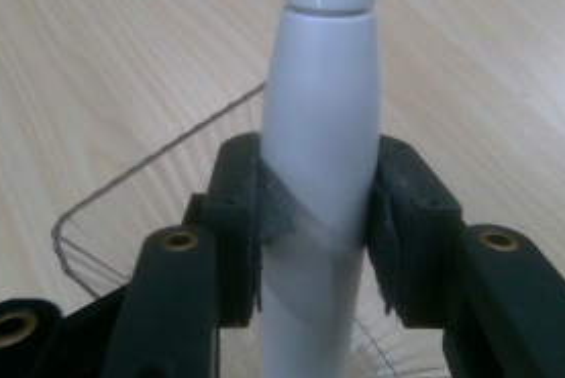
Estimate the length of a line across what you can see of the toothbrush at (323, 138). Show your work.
Physical size: about 2.3 cm
Edge pixels: (261, 138), (378, 139)
Size in the image = sqrt((378 - 261)^2 + (139 - 138)^2) = 117 px
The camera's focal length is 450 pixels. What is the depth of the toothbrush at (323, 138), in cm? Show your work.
Distance = focal length * physical size / size in the image = 450 * 2.3 / 117 = 8.8 cm
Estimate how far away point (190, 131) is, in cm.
27.0
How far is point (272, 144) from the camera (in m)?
0.09
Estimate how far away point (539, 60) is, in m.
0.29
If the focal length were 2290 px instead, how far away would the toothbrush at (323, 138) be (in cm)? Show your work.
Distance = focal length * physical size / size in the image = 2290 * 2.3 / 117 = 45.0 cm
